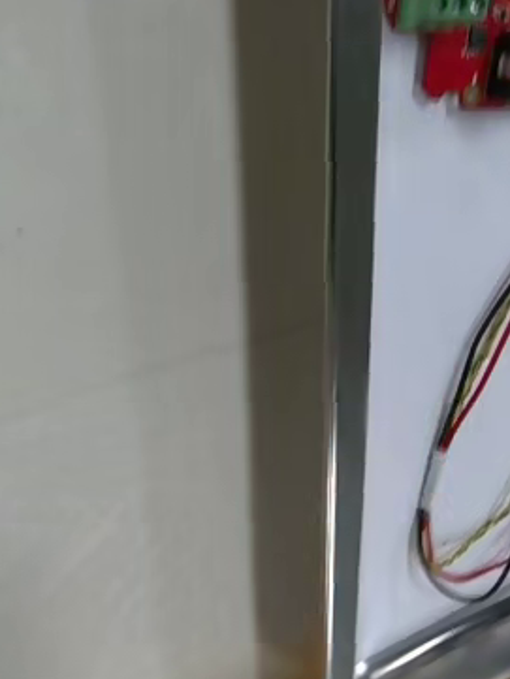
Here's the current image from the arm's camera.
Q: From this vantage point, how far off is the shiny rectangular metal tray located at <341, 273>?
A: 18.5 centimetres
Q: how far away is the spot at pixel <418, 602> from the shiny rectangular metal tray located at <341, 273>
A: 17.2 centimetres
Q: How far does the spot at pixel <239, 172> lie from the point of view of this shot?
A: 19.0 centimetres
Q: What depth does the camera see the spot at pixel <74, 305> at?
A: 17.8 centimetres
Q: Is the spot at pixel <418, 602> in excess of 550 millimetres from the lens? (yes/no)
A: no
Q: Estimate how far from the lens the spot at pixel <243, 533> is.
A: 23.7 centimetres
